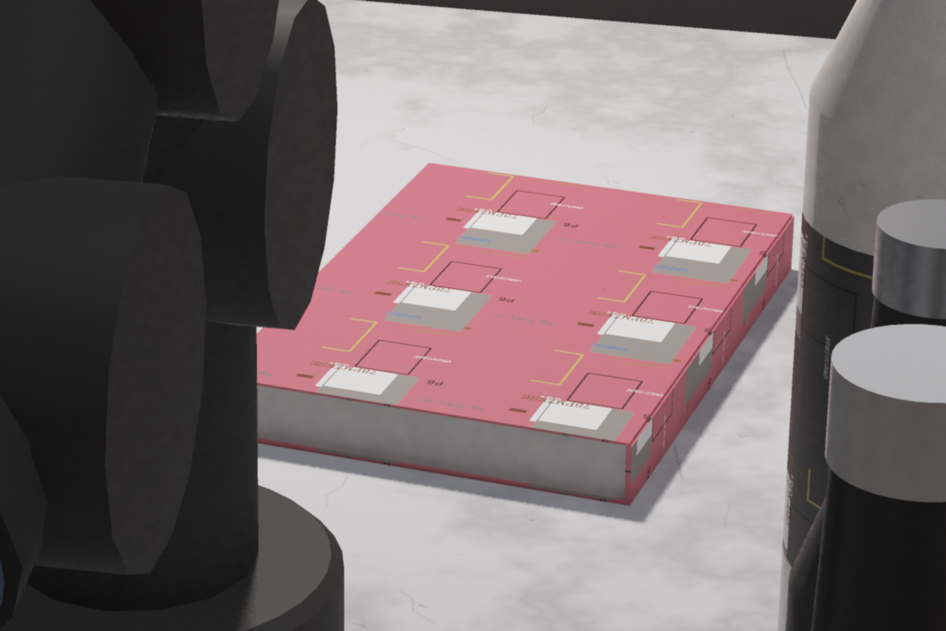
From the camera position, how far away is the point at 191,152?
951 millimetres

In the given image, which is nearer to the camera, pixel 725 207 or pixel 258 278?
pixel 258 278

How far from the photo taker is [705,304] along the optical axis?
49.92 inches

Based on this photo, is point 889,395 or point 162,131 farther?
point 162,131

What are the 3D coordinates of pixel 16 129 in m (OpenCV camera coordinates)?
(-0.111, -0.045, 0.843)

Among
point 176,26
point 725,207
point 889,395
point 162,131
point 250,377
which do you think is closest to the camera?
point 889,395

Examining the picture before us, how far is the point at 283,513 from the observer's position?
1.081 m

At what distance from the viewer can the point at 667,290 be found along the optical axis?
127.9 cm

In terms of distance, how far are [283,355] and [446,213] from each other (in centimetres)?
14.7

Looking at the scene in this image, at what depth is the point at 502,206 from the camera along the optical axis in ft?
4.437

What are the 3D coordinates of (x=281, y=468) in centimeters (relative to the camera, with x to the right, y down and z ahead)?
(-6.6, 5.3, 118.9)

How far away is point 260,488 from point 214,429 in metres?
0.090

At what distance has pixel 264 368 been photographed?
1209 millimetres

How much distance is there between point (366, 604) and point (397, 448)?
4.00 inches

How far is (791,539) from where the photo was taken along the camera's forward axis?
104.2cm

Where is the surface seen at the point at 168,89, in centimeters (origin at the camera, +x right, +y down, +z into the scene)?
(-7.7, -5.7, 88.0)

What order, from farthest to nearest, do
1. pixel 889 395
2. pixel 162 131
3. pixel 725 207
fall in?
pixel 725 207, pixel 162 131, pixel 889 395

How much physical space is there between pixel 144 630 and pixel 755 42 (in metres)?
0.675

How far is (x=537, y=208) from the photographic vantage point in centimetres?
135.1

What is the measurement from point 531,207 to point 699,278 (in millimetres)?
92

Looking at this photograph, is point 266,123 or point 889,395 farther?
point 266,123

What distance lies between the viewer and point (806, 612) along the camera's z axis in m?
0.812

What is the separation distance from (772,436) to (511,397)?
9.8 cm
